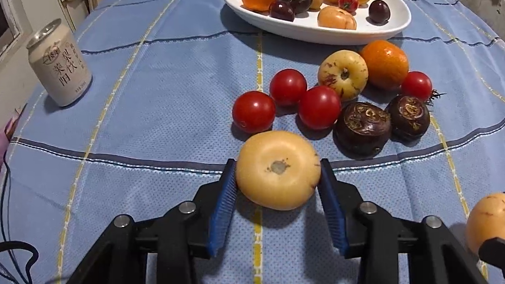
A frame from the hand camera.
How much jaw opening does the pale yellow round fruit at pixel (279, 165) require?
The width across the pale yellow round fruit at pixel (279, 165) works out to 4.1 centimeters.
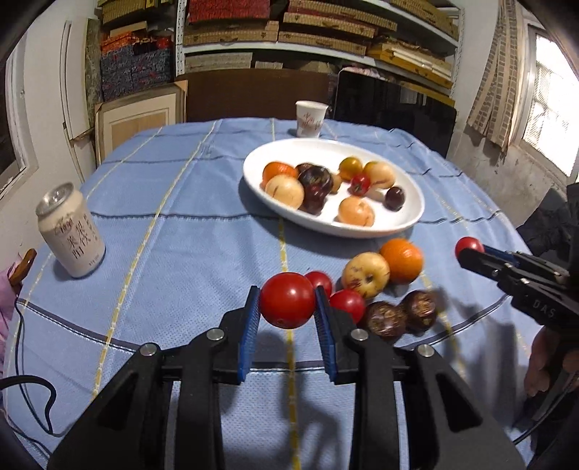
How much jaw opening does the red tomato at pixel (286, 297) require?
The width across the red tomato at pixel (286, 297) works out to 2.9 centimeters.
